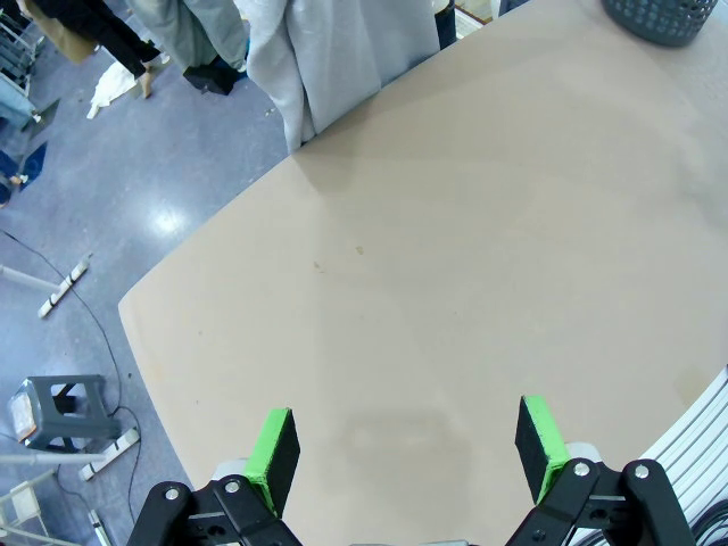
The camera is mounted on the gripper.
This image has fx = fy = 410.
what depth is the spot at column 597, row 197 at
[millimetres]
440 millimetres
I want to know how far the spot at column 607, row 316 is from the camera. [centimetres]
40.6 centimetres
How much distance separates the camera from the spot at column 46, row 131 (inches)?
92.0 inches
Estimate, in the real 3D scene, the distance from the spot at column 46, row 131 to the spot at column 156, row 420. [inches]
97.0 inches
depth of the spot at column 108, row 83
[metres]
2.134 metres
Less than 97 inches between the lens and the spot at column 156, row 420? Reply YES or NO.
YES
